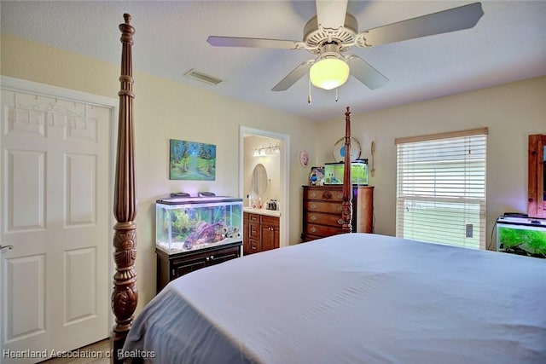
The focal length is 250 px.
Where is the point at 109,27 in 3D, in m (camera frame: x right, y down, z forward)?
(-1.12, -1.05, 1.72)

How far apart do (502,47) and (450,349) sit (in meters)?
2.26

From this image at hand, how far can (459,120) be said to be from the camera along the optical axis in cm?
292

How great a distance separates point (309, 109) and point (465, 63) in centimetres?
183

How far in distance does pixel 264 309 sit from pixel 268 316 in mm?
49

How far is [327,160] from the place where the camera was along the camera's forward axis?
164 inches

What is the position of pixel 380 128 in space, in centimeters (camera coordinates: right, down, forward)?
(152, -76, 358)

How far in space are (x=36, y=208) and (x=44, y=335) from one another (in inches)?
38.8

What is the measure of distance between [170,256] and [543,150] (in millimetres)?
3664

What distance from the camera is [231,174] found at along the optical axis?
3121mm

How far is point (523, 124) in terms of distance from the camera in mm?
2541

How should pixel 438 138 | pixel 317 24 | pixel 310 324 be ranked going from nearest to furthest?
pixel 310 324
pixel 317 24
pixel 438 138

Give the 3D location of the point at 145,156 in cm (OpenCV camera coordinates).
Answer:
(-123, -25, 244)

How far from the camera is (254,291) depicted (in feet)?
3.60

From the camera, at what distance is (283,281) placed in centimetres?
122

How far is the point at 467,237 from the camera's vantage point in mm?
2875

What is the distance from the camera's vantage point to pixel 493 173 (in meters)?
2.71

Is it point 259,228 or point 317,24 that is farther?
point 259,228

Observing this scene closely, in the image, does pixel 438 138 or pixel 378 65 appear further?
pixel 438 138

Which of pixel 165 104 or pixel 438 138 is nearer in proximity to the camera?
pixel 165 104

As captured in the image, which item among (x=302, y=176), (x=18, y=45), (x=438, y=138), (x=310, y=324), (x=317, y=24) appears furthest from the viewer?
(x=302, y=176)

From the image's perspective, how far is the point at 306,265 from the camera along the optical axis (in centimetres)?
146

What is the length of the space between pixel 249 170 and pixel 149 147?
9.10 ft
